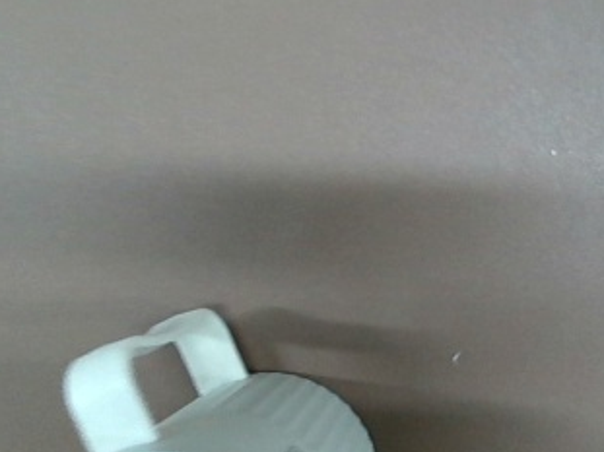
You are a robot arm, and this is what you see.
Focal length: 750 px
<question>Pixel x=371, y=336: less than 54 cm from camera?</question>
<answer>Yes.</answer>
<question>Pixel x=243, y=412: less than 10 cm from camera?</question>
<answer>No.</answer>
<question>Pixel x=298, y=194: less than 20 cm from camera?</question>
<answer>No.</answer>
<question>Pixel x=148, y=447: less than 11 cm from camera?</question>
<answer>No.</answer>
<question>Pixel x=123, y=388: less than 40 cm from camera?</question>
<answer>Yes.</answer>
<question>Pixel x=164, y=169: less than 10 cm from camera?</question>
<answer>No.</answer>
